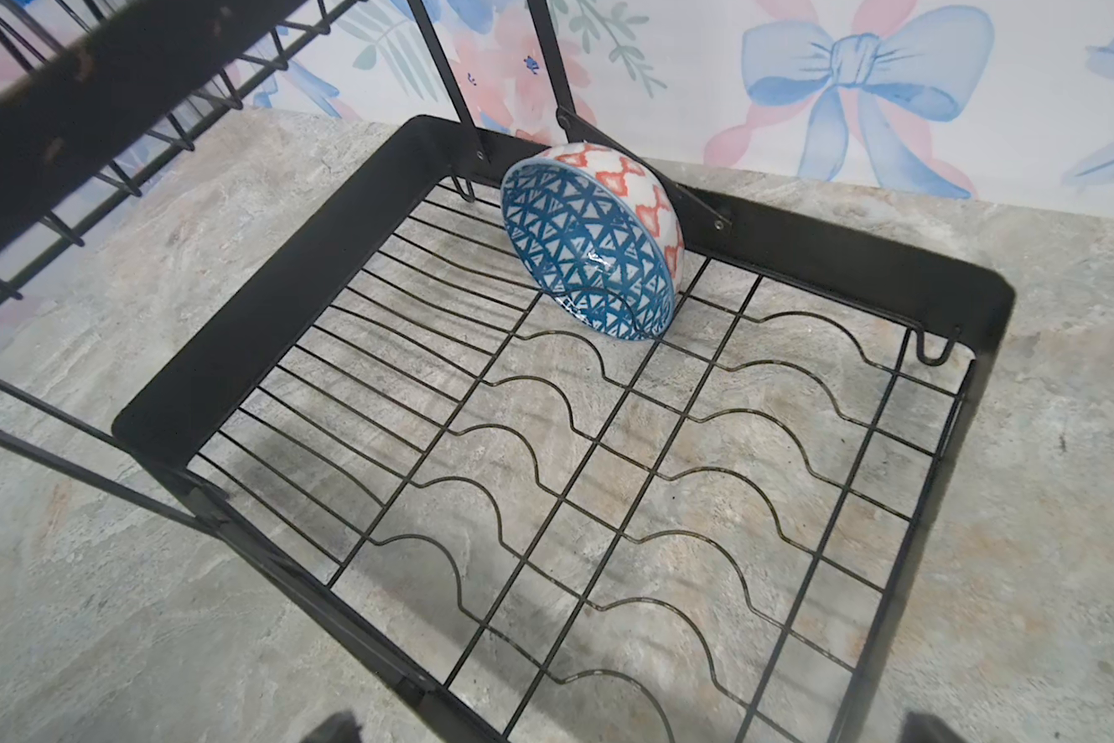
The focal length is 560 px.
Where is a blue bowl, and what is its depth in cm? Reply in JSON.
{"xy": [593, 261], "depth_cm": 36.4}
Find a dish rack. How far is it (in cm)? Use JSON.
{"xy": [993, 294], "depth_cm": 26.5}
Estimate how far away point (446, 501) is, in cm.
33.4
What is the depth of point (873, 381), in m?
0.306
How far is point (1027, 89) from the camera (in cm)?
31.8
